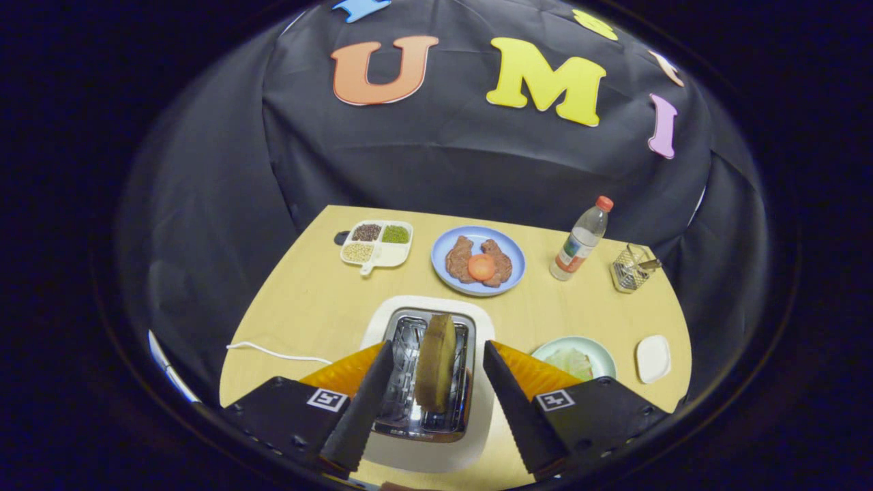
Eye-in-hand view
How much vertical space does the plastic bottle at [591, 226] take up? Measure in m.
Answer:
0.228 m
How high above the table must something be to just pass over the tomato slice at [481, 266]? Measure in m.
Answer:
0.028 m
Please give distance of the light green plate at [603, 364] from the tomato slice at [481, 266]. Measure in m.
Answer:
0.349 m
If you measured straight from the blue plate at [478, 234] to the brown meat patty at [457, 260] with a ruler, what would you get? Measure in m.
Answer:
0.116 m
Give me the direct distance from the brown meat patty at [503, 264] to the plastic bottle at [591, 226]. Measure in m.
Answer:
0.211 m
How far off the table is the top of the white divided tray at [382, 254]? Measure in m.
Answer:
0.022 m
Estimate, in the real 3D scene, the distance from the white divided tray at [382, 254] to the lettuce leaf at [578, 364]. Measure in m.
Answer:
0.462 m
